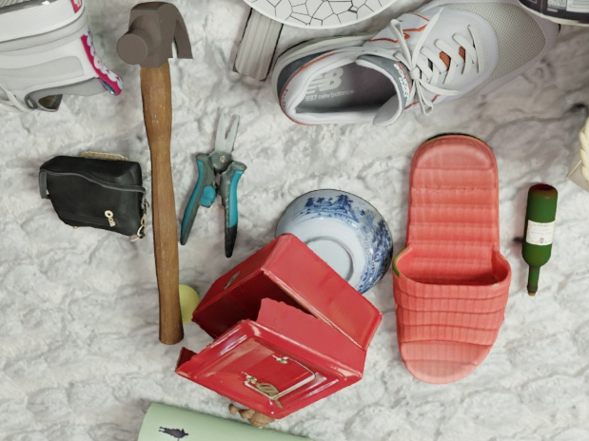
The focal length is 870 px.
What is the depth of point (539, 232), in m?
0.758
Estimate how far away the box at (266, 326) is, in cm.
80.3
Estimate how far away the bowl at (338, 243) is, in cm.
81.1
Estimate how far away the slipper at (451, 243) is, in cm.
78.3
